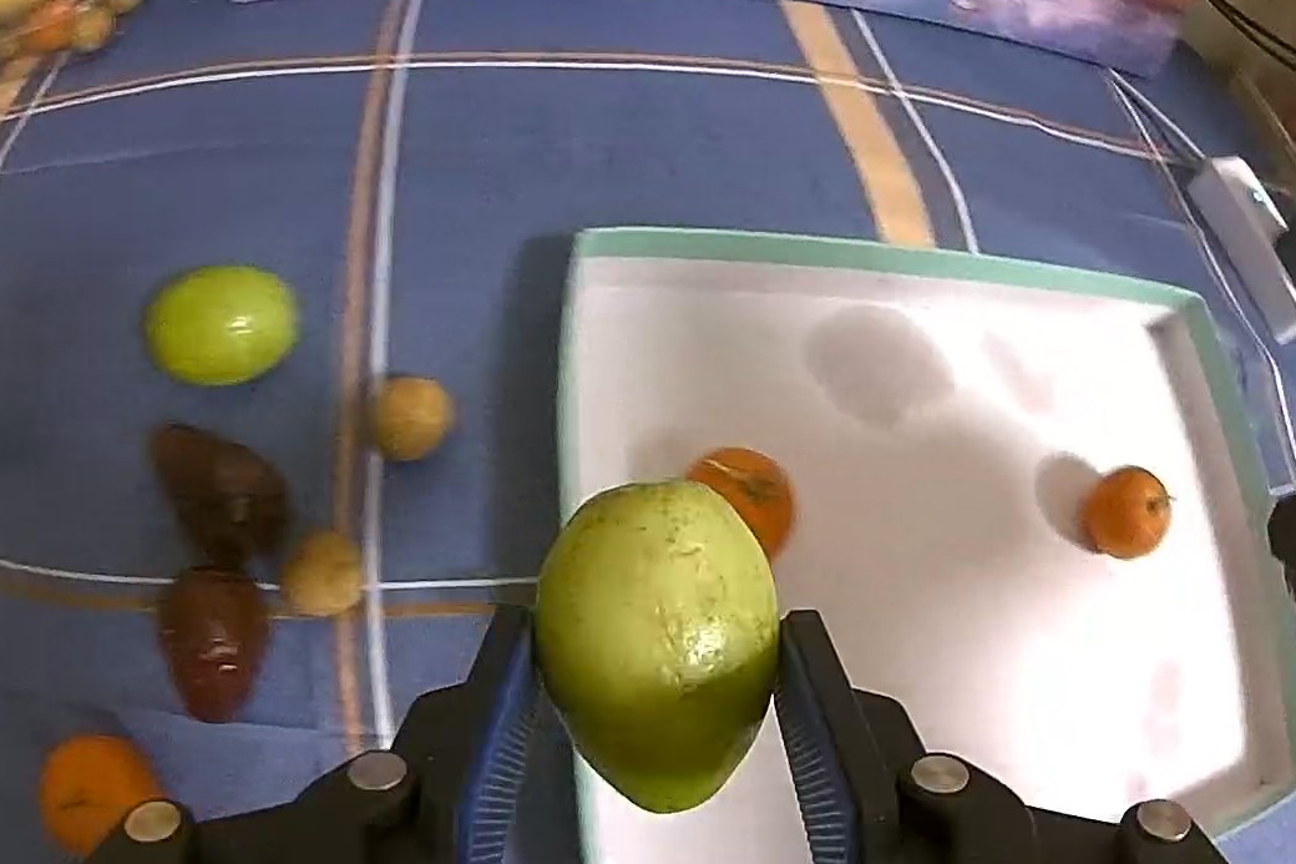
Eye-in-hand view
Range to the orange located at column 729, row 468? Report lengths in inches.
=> 8 inches
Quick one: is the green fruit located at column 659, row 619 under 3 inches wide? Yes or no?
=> yes
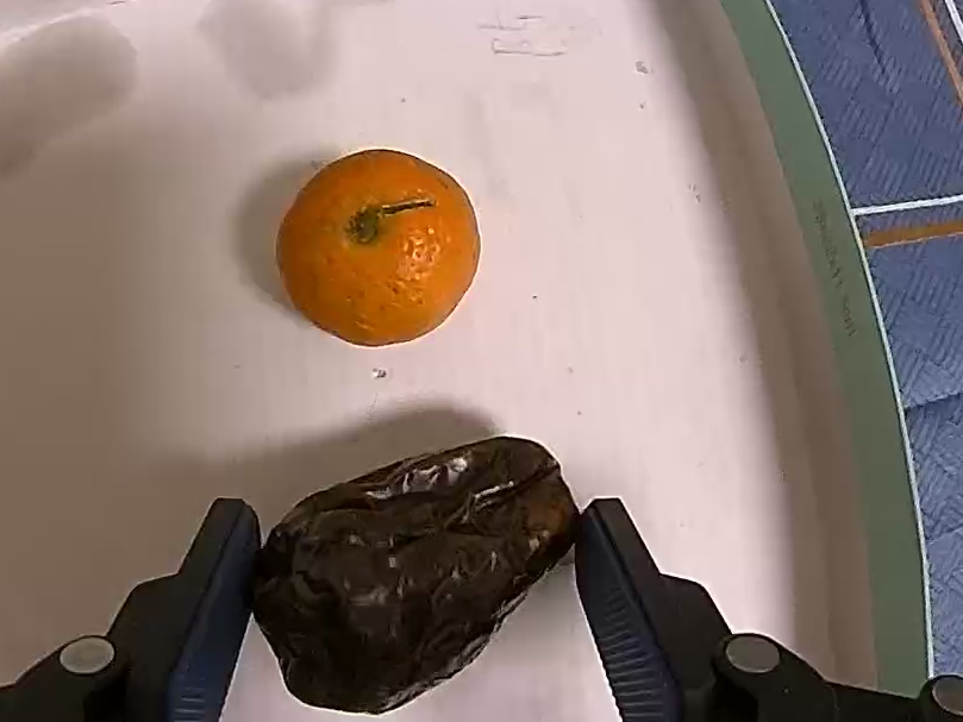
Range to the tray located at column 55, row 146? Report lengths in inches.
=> 7 inches
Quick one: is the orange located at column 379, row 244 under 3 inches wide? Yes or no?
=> yes
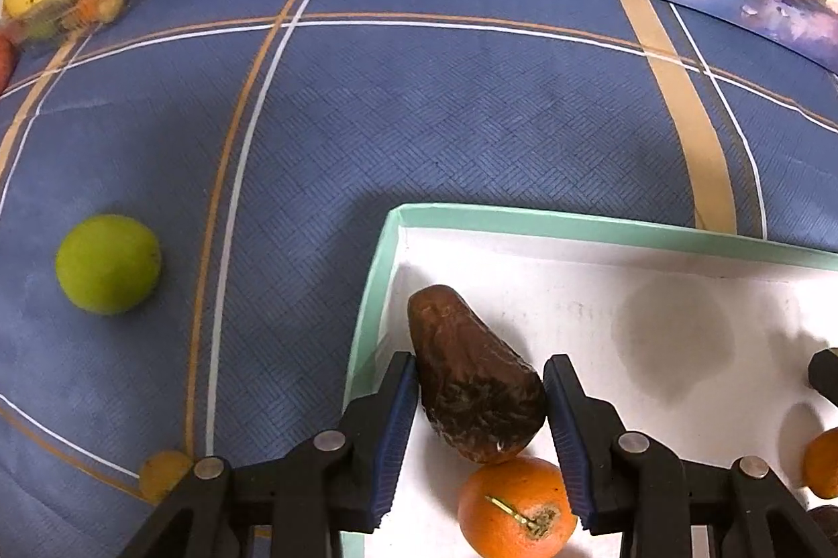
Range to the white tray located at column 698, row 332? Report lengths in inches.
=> 6 inches
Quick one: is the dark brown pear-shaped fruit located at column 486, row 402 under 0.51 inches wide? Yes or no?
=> no
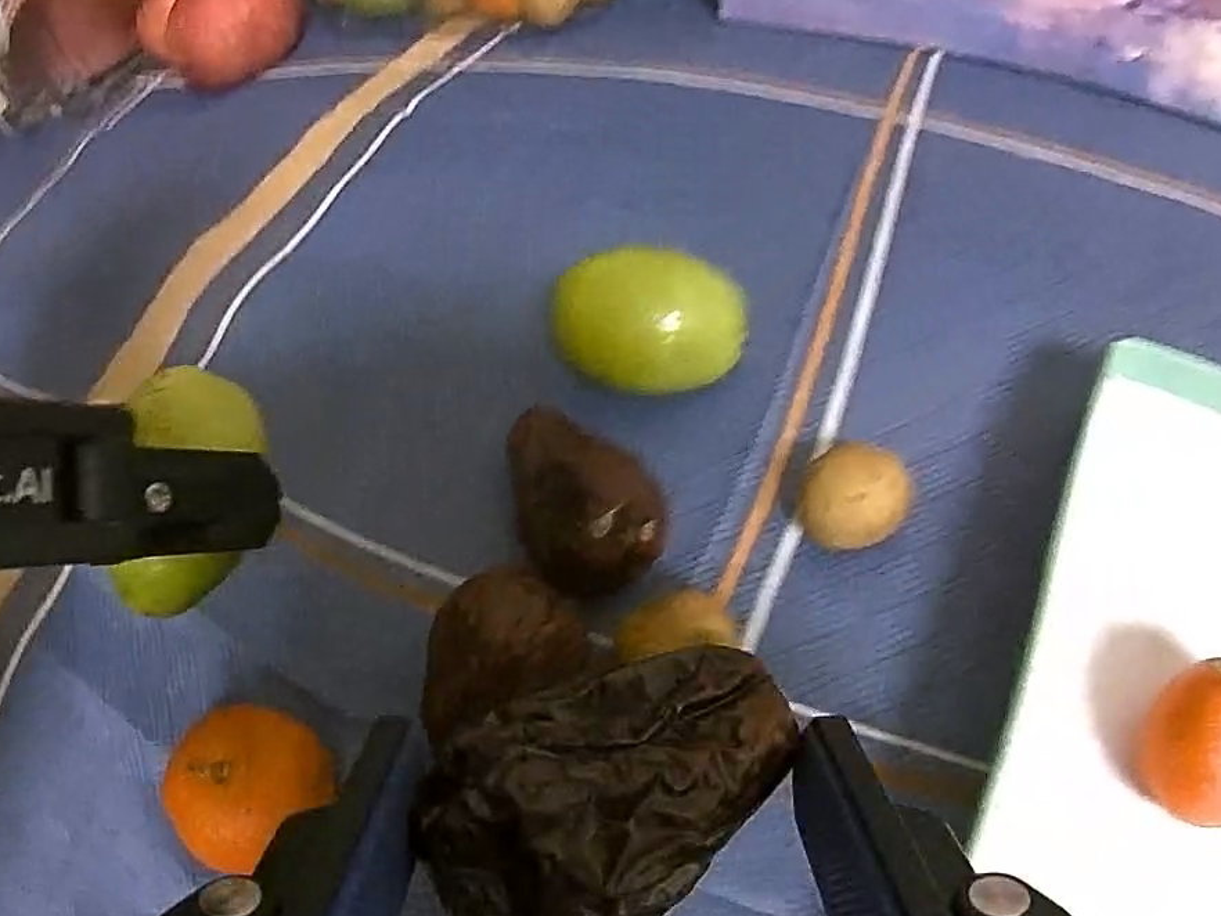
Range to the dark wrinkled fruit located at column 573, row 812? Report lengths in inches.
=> 4 inches
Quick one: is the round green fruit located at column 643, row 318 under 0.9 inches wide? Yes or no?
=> no
